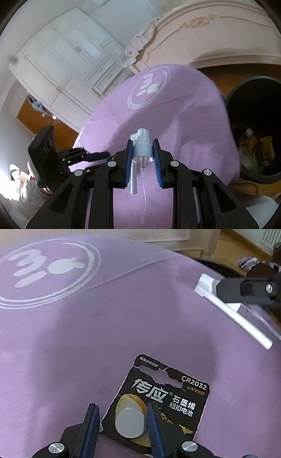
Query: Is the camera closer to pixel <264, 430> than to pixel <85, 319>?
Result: Yes.
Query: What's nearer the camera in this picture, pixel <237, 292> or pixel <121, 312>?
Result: Going with pixel <237, 292>.
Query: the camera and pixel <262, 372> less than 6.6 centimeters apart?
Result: No.
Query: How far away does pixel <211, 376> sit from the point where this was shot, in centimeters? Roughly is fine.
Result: It's 15 centimeters away.
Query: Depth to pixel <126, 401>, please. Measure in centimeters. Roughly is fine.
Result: About 13 centimeters from the camera.
